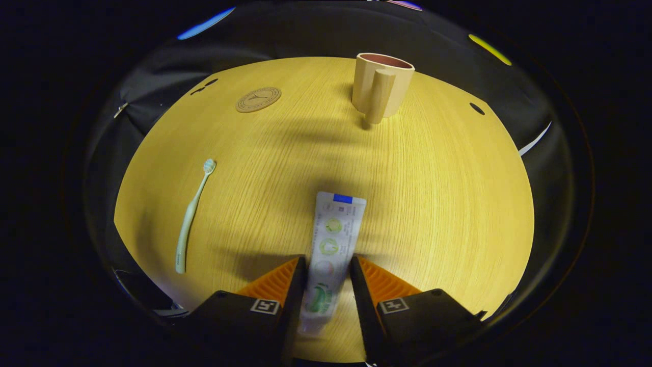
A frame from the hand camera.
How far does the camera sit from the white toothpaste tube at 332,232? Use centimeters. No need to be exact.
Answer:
14 cm
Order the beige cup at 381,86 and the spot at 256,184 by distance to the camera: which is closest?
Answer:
The beige cup at 381,86
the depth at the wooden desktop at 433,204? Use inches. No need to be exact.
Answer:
7 in
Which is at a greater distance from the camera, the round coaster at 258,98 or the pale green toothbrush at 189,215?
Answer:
The round coaster
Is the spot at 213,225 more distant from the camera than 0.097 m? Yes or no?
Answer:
Yes
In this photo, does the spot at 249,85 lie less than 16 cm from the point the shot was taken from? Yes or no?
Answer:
No
